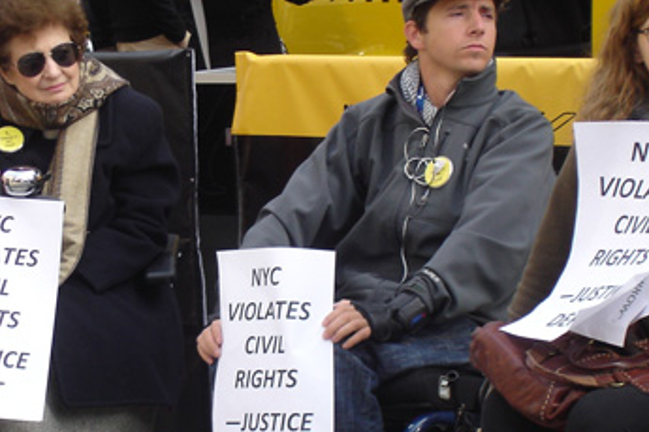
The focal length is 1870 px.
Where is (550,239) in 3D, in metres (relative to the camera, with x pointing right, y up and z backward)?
(0.47, -0.05, -3.93)

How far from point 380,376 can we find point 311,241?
0.45 metres

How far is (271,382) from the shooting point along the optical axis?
4167mm

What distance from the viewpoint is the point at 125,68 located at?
5.64m

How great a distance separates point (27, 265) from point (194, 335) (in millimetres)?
1278

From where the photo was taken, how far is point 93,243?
4.62 meters

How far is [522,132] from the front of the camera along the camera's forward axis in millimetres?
4375

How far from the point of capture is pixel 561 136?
16.2 feet

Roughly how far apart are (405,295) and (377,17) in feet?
15.1

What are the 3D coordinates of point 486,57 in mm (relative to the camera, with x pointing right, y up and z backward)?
(375, 369, -4418)

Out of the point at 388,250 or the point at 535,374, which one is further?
the point at 388,250

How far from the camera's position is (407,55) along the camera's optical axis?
461cm

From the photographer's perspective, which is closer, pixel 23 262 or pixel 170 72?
pixel 23 262

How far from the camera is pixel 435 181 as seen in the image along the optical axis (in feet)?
14.5

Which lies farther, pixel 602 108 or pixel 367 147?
pixel 367 147

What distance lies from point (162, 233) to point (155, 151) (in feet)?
0.69

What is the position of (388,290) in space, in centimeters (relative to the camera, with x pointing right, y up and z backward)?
(15, -17, -430)

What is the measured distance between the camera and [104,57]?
219 inches

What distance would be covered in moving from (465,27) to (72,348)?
1200 mm

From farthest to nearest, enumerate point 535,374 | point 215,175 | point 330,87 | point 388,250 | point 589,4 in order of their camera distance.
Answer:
point 589,4
point 215,175
point 330,87
point 388,250
point 535,374

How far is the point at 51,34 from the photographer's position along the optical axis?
463cm

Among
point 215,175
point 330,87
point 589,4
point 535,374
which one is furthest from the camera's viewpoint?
point 589,4

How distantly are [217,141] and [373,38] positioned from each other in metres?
2.60
